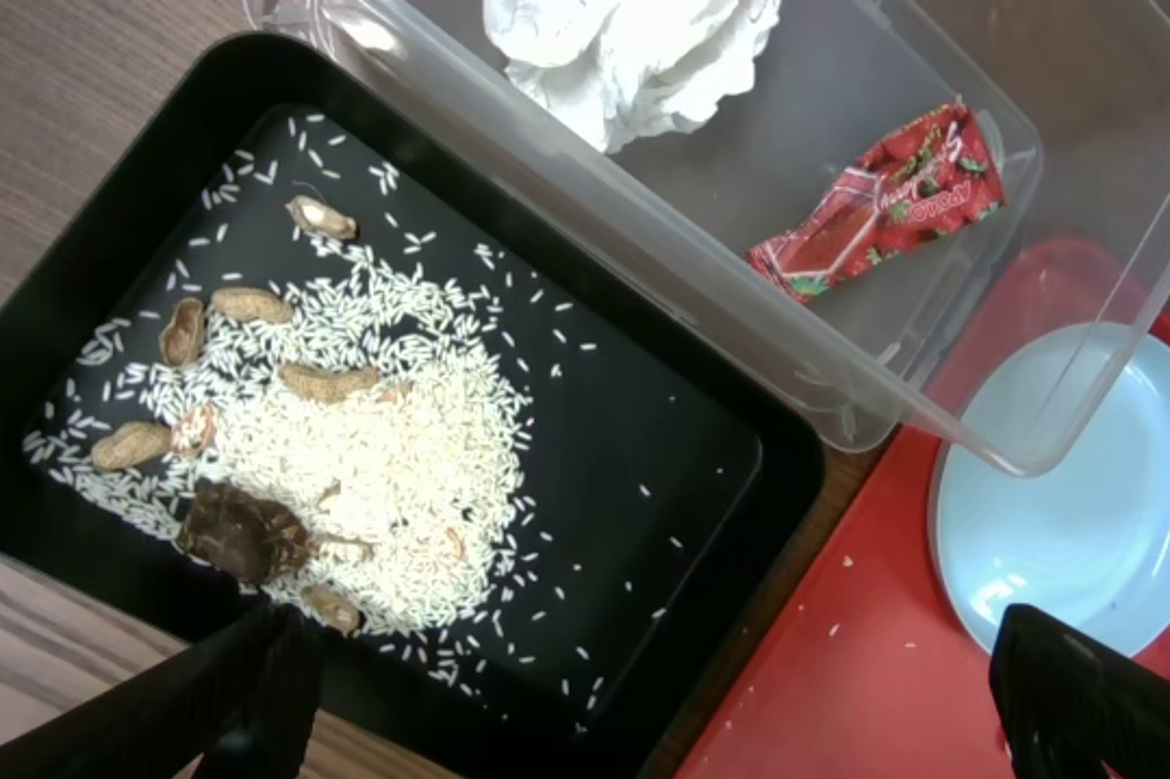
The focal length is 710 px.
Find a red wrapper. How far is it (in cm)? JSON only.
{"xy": [919, 187], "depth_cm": 31.9}
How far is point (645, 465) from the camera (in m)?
0.31
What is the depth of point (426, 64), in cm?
22.6
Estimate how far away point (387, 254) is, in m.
0.28
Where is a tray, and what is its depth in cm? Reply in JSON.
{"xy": [860, 704], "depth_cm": 35.3}
